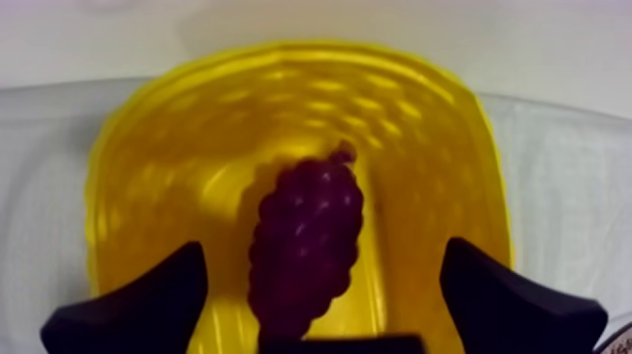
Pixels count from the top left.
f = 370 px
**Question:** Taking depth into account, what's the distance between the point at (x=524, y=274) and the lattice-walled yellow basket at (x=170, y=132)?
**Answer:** 0.285 m

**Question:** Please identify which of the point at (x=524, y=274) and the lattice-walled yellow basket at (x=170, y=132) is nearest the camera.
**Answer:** The lattice-walled yellow basket at (x=170, y=132) is nearer.

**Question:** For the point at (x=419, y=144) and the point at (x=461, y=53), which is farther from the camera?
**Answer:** The point at (x=461, y=53), it's more distant.

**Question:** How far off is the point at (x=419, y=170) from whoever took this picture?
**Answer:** Somewhere near 0.211 m.

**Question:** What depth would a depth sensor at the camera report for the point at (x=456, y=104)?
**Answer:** Roughly 0.169 m from the viewpoint.

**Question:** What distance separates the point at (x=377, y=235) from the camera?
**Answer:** Depth: 0.258 m.

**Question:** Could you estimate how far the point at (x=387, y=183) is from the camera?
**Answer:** That's 0.248 m.

